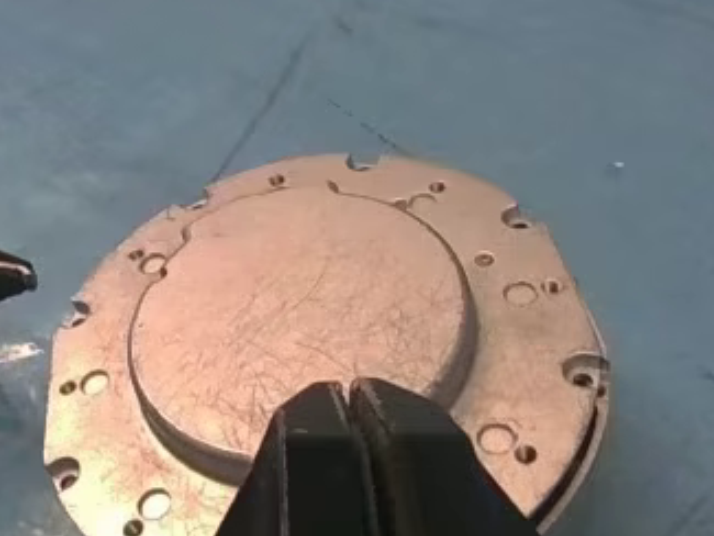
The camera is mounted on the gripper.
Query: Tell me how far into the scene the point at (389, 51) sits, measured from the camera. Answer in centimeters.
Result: Approximately 26.8 cm.
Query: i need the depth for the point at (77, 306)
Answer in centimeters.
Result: Depth: 15.0 cm.
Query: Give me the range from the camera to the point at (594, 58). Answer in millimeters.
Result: Around 253 mm.
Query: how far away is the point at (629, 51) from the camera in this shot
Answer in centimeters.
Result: Estimated at 25.2 cm.
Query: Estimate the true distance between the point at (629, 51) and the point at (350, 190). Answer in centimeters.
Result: ~12.7 cm
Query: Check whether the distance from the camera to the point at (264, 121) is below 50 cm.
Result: yes
